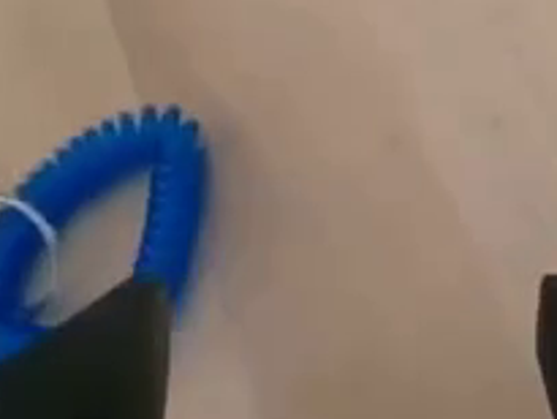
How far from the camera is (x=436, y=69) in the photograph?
0.548ft

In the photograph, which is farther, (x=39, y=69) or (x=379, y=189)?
(x=39, y=69)

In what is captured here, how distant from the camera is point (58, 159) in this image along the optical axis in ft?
0.572

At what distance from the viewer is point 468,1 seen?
169 mm

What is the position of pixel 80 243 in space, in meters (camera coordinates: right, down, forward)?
(-0.039, 0.007, 0.174)

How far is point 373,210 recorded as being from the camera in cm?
16.4

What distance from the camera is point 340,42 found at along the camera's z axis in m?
0.172

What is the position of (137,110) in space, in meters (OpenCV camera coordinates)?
(-0.029, -0.020, 0.178)

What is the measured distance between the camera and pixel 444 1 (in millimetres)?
169

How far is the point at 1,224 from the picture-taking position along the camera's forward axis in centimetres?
17.1

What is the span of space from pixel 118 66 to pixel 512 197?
0.083 m

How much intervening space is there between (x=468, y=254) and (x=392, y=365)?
0.024 meters

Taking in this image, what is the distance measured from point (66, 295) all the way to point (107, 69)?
47 mm

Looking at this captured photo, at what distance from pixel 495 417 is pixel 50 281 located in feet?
0.286

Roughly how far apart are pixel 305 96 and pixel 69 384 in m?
0.105

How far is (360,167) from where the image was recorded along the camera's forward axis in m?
0.166

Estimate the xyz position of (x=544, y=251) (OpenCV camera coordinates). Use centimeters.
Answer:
(4.7, 0.7, 15.6)

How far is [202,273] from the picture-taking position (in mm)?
168

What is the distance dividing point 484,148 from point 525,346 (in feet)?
0.119
